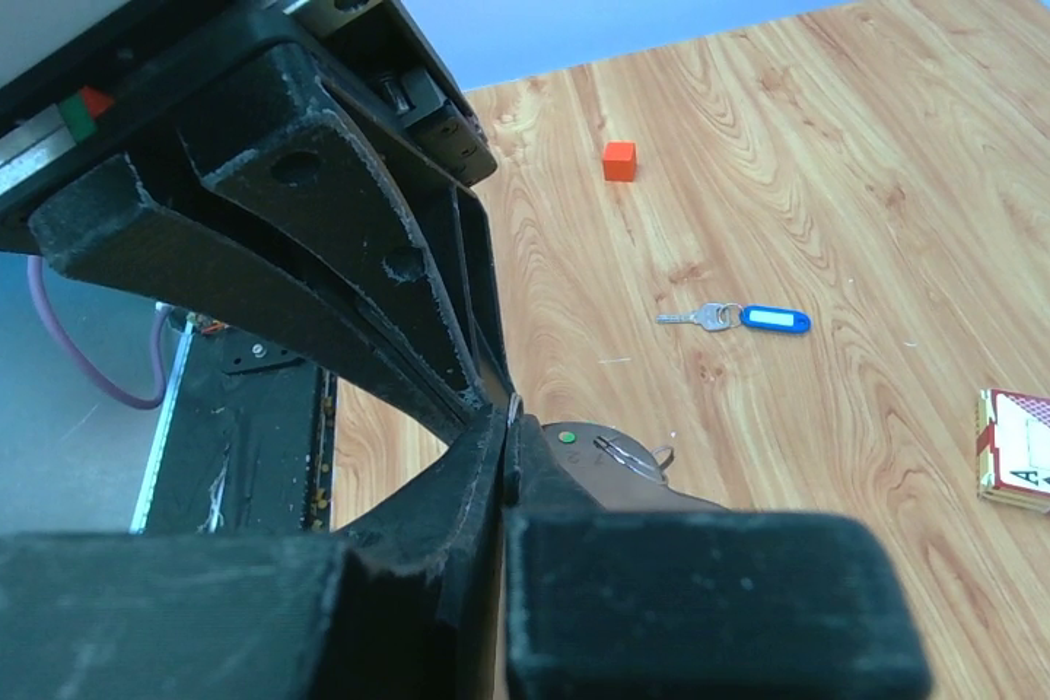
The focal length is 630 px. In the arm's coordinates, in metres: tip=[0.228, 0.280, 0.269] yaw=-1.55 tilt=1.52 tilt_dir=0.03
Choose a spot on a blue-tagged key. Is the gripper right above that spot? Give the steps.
Blue-tagged key: pixel (760, 317)
Spot straight below the gripper: (583, 649)
Gap right in the image ≈ 0.138 m
Gap up in the image ≈ 0.213 m
Image right, in the arm's axes = (cos(yaw), sin(yaw)) = (cos(-1.55), sin(-1.55)) = (0.021, -1.000)
Image up, in the arm's axes = (-sin(yaw), cos(yaw)) = (1.000, 0.021)
Move = gap right × image right + gap up × image up = 0.138 × (0.021, -1.000) + 0.213 × (1.000, 0.021) = (0.216, -0.134) m
Target = tip + move = (0.228, 0.280) + (0.216, -0.134) = (0.444, 0.146) m
Distance to move = √(0.216² + (-0.134)²) = 0.254 m
Lined up (within 0.02 m)? 0.254 ≥ 0.02, so no
